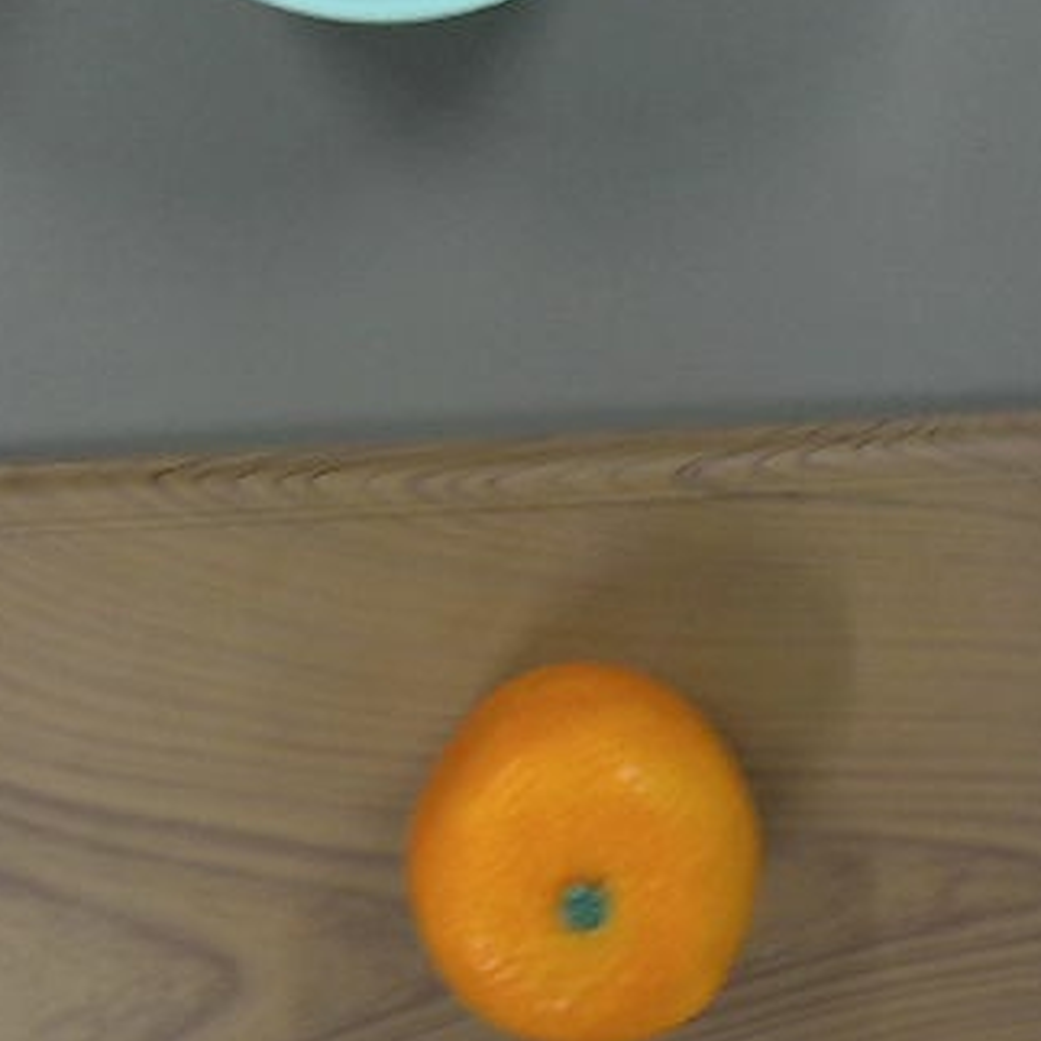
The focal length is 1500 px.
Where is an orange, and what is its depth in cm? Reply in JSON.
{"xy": [583, 838], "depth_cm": 25.7}
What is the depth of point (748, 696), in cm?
27.4
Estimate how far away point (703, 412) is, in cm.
27.5
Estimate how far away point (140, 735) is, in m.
0.276
